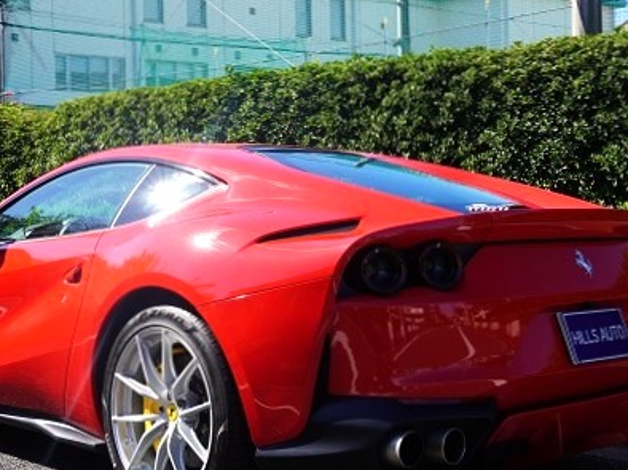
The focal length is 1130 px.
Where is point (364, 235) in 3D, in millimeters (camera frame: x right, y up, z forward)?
(156, 0, 3527)

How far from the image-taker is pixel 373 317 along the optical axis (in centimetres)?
346

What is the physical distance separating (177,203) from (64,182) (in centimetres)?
92

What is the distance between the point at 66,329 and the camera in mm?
4329

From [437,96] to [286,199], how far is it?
524 cm

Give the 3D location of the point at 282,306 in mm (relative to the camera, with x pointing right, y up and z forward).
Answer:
(-97, -224, 3541)

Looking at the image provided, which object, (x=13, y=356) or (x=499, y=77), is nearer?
(x=13, y=356)

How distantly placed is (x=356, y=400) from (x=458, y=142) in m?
5.69

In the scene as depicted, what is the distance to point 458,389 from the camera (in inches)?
137

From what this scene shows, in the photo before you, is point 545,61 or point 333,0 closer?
point 545,61

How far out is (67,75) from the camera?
20.1 metres

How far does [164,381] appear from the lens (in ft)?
13.0

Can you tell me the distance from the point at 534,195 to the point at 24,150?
412 inches

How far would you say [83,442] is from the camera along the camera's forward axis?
4.22m

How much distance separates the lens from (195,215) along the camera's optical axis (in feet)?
13.4

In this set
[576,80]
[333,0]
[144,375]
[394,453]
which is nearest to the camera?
[394,453]

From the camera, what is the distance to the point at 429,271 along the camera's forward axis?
11.8ft

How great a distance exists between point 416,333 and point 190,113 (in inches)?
316

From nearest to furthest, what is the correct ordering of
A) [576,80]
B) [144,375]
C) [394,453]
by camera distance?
[394,453] < [144,375] < [576,80]

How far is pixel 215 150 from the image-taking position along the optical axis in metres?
4.52

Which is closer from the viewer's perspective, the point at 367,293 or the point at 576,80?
the point at 367,293

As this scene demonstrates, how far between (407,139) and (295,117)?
132 centimetres

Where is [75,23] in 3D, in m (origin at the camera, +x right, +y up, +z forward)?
(-4.63, 4.12, 21.74)
